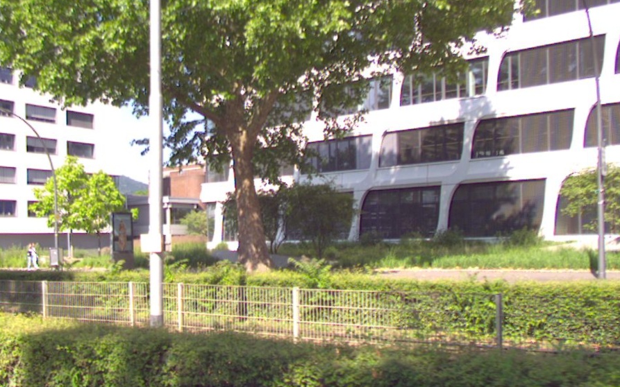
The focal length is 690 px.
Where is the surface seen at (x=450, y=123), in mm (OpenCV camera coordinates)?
(8021, -3890, 42738)

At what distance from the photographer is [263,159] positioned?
2789 centimetres

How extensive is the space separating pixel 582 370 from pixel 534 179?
33598 mm

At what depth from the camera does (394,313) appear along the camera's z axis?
1161 cm

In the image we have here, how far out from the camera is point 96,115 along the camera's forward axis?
76570 mm

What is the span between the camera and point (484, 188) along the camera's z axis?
41906mm

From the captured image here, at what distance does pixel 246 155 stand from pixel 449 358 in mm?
19027

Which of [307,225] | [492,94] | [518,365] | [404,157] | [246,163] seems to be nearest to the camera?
[518,365]

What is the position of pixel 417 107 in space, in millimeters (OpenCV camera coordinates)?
(6360, -4980, 44187)

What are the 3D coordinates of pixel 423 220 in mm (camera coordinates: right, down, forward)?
(6697, 1632, 43593)

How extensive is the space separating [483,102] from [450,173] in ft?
14.0

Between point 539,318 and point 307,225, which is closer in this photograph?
point 539,318

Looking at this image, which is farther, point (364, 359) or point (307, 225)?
point (307, 225)

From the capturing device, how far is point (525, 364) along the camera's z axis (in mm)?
8951

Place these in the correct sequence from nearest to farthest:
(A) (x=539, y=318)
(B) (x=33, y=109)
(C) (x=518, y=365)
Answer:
(C) (x=518, y=365) < (A) (x=539, y=318) < (B) (x=33, y=109)

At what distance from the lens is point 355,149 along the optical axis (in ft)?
152

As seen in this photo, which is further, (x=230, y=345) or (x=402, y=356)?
(x=230, y=345)

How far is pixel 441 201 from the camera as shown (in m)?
42.7

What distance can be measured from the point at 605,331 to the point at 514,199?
3249 centimetres

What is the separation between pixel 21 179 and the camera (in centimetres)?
6740

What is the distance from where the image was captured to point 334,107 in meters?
30.4

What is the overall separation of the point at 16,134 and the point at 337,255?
147ft

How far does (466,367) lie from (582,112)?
110ft
